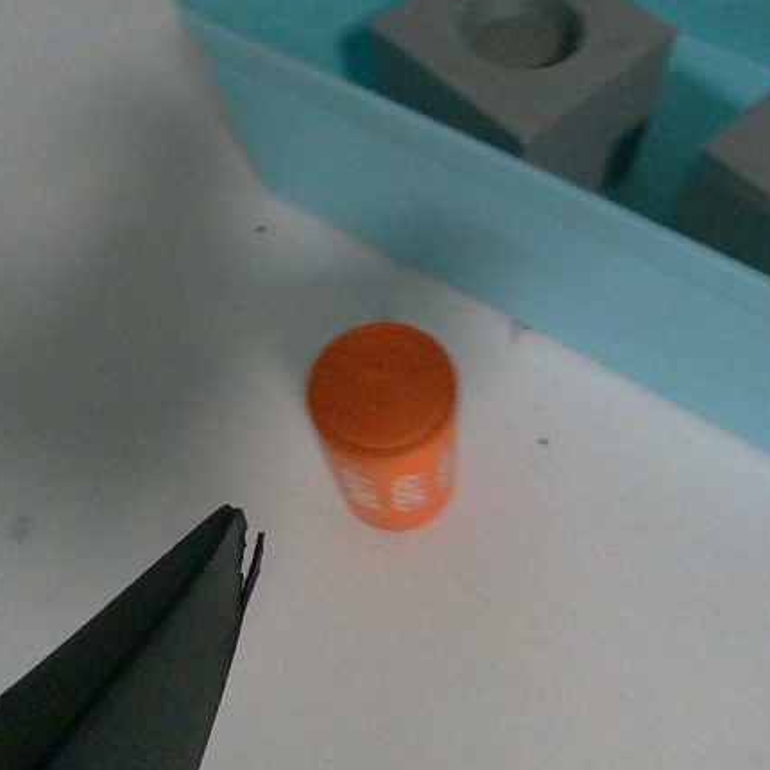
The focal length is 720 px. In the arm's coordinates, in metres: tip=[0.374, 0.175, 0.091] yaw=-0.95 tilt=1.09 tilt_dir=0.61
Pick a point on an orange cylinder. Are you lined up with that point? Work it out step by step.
Orange cylinder: at (382, 384)
Going straight down, the gripper lands at: (454, 685)
Offset right in the image ≈ -0.026 m
Offset up in the image ≈ 0.069 m
Image right, in the arm's axes = (cos(yaw), sin(yaw)) = (cos(-0.95), sin(-0.95)) = (0.582, -0.813)
Image up, in the arm's axes = (-sin(yaw), cos(yaw)) = (0.813, 0.582)
Move = offset right · image right + offset up · image up = -0.026 · (0.582, -0.813) + 0.069 · (0.813, 0.582) = (0.041, 0.061) m
Target = tip + move = (0.374, 0.175) + (0.041, 0.061) = (0.415, 0.236) m
Length of the move = √(0.041² + 0.061²) = 0.073 m
Lined up (within 0.02 m)? 0.073 ≥ 0.02, so no
